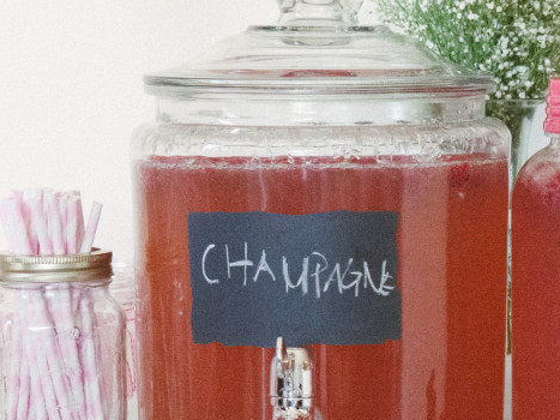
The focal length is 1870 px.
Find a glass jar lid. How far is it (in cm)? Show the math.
Location: (319, 53)
Endpoints: (148, 76), (494, 83)
Apparent span = sqrt((494 - 148)^2 + (83 - 76)^2) = 346 px
Physical span: about 22.0 cm
Distance = focal length * physical span / apparent span = 1870 * 22.0 / 346 = 118.9 cm
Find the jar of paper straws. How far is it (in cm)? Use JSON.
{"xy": [55, 365], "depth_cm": 115.0}
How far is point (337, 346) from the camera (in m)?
1.137
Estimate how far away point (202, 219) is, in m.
1.141
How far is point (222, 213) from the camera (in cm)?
113.6
